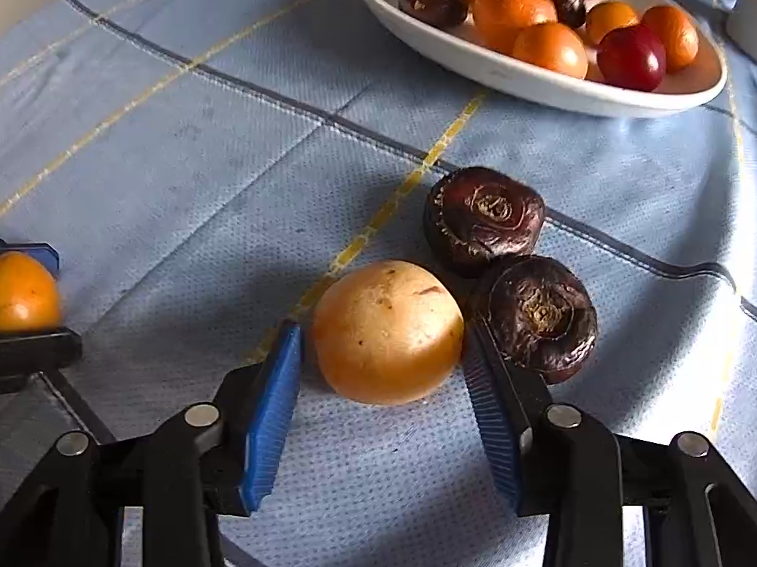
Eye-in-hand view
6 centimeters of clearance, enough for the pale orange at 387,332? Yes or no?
yes

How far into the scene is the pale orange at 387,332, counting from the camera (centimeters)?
Estimated at 10.9 centimeters.

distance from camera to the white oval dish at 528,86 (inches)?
It's about 7.4 inches away.

